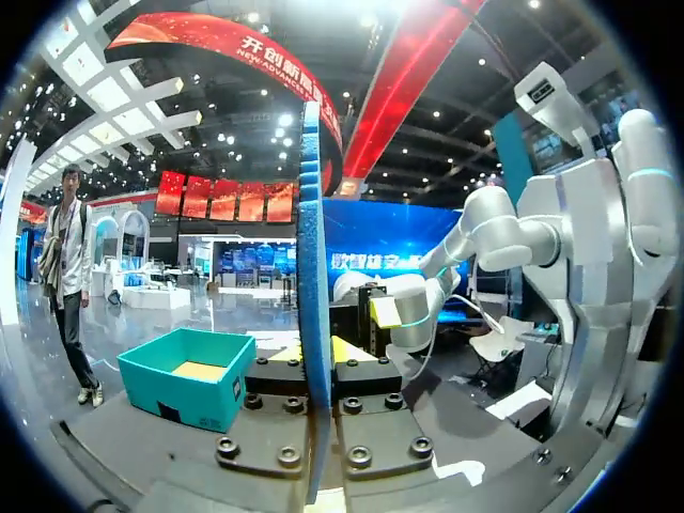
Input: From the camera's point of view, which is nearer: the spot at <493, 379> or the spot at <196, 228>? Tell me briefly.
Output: Looks like the spot at <493, 379>.
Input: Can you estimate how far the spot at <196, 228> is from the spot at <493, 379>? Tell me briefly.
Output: That's roughly 7.57 m.
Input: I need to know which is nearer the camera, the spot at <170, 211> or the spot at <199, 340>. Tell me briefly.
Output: Should be the spot at <199, 340>.
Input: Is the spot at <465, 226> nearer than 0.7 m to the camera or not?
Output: Yes
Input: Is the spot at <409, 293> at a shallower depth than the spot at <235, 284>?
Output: Yes
